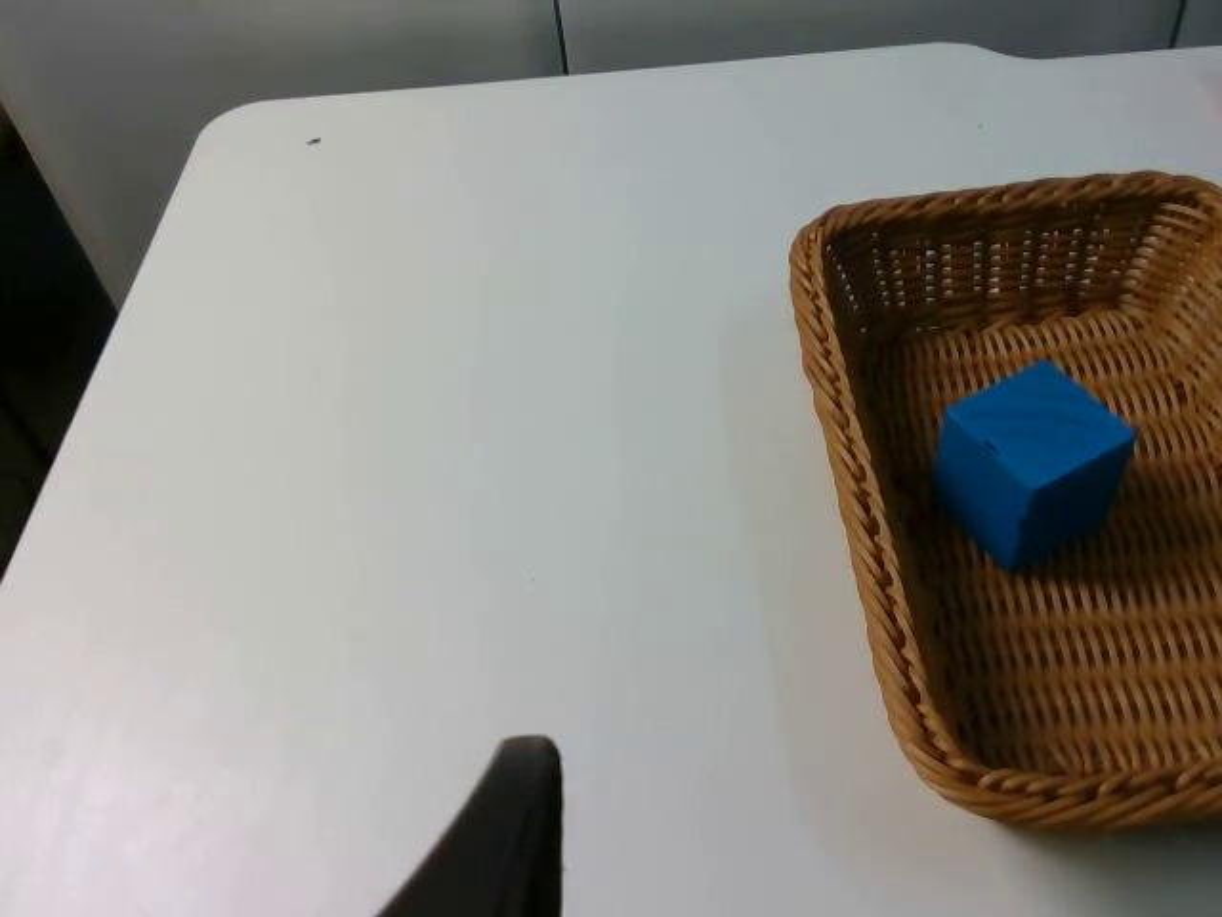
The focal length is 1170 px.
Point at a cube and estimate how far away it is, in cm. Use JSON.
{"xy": [1032, 461], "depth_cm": 43.3}
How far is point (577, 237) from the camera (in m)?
0.662
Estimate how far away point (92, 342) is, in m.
2.052
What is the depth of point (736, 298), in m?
0.611
